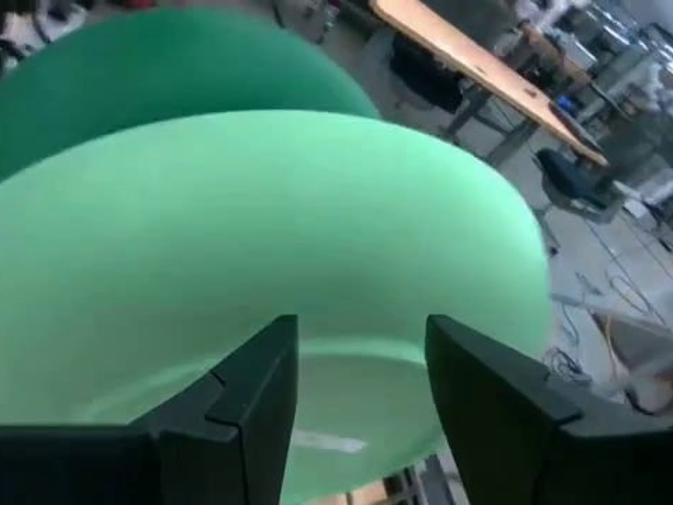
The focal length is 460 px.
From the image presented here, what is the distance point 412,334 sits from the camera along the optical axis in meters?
0.128

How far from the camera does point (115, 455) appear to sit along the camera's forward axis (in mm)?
34

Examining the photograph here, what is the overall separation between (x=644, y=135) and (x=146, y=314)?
3688 mm

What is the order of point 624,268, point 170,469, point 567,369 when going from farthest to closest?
point 624,268 > point 567,369 > point 170,469

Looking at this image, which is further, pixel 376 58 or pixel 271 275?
pixel 376 58

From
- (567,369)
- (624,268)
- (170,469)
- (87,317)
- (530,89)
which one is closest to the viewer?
(170,469)

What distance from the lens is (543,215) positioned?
350.5 centimetres

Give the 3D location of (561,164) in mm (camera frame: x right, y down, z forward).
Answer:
(1473, -575, 3020)

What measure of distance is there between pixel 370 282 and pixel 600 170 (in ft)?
11.147

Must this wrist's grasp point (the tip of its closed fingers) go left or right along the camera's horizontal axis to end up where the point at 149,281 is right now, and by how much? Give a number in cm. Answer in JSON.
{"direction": "left", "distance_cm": 5.4}

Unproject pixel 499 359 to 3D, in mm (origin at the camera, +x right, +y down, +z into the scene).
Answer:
(29, 19, 80)

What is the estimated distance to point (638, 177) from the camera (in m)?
3.011

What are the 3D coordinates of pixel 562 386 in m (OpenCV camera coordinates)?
(0.035, 0.021, 0.071)

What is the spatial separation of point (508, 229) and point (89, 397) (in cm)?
13.1

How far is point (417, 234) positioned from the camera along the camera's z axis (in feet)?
0.406

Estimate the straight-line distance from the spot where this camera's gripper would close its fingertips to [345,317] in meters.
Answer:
0.014

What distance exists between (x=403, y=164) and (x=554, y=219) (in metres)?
4.173

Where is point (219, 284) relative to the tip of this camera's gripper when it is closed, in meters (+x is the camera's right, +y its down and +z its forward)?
(-0.037, -0.011, 0.006)

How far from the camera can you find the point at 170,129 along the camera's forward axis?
0.109 metres

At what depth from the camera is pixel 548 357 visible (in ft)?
7.863

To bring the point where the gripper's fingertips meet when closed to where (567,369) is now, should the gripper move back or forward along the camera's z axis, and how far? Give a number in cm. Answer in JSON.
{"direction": "forward", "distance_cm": 228.9}

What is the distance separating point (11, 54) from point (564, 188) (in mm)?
3133

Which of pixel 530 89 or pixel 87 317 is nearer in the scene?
pixel 87 317

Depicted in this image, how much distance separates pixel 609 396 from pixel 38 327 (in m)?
2.800

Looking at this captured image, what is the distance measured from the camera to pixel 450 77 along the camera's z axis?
8.607 feet

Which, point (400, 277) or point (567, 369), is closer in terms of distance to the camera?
point (400, 277)

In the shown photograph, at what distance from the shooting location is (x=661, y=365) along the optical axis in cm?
217.7
